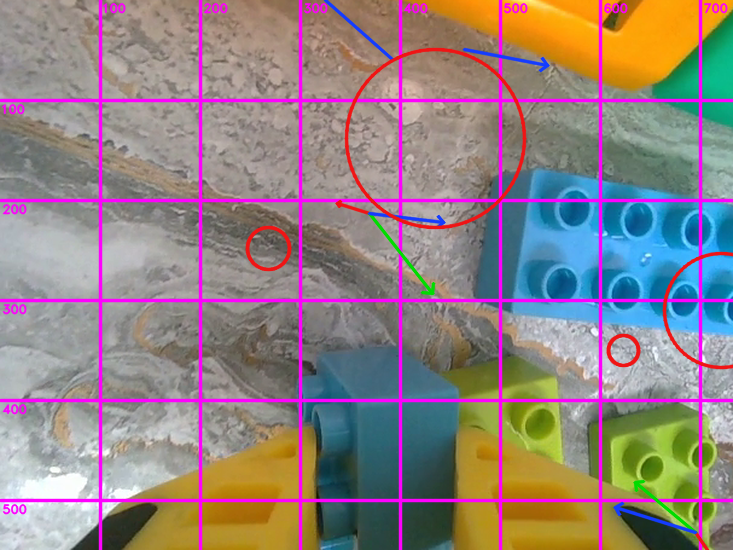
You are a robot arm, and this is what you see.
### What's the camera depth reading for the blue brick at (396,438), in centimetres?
7.9

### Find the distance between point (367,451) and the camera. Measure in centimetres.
7.8

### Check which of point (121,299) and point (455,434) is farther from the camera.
point (121,299)

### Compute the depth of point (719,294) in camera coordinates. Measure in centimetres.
10.8

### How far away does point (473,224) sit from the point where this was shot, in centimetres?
11.7

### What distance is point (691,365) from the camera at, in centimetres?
13.6

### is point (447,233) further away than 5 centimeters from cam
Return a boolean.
True

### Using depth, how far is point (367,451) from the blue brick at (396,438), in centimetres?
0.5

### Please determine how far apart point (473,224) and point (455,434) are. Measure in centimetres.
5.5

